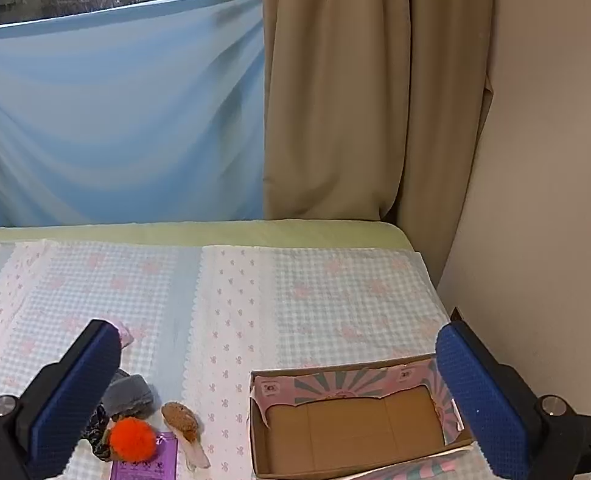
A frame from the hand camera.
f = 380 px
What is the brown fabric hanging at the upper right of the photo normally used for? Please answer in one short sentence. It is a curtain, which is normally used to cover a window and block out light.
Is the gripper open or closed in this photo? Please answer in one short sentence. The gripper is open.
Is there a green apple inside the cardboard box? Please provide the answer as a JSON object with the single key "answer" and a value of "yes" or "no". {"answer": "no"}
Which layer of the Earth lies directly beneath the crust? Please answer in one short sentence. The mantle lies directly beneath the Earth's crust.
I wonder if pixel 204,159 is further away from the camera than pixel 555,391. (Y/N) Y
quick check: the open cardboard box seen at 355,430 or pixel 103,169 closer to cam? The open cardboard box seen at 355,430
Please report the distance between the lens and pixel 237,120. 107.5 cm
